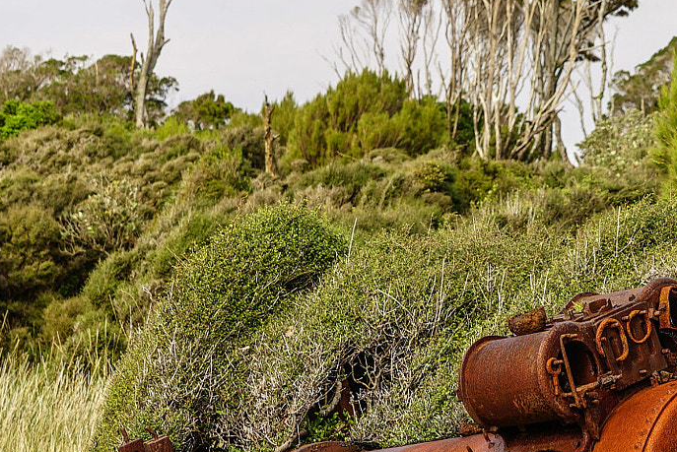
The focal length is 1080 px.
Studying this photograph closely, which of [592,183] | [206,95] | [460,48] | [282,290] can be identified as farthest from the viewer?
[206,95]

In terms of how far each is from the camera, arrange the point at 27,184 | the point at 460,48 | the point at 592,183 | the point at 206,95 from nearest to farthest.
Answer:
the point at 592,183
the point at 27,184
the point at 460,48
the point at 206,95

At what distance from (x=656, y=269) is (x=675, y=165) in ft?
20.9

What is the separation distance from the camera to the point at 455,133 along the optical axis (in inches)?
1164

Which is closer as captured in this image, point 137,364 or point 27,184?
point 137,364

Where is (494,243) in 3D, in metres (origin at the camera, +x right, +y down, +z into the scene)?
(1.30, 0.15, 8.93)

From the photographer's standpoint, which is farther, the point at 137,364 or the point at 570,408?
the point at 137,364

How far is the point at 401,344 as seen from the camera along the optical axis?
303 inches

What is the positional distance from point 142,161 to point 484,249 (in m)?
13.9

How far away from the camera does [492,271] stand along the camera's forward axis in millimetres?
8200

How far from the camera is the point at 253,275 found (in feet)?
27.8

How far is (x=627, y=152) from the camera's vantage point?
19.9 m

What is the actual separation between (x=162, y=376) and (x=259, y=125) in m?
18.8

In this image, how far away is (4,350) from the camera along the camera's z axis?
14.4 metres

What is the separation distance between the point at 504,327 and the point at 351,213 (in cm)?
850

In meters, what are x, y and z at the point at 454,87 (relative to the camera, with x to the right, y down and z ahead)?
(3.46, -4.12, 31.94)

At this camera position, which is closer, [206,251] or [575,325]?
[575,325]

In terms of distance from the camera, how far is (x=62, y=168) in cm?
2178

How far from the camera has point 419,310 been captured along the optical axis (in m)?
7.78

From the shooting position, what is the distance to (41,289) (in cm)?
1661

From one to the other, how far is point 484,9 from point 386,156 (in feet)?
32.0

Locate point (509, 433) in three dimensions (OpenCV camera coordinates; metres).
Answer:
(0.67, 0.82, 4.15)

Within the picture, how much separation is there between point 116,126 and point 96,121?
56cm
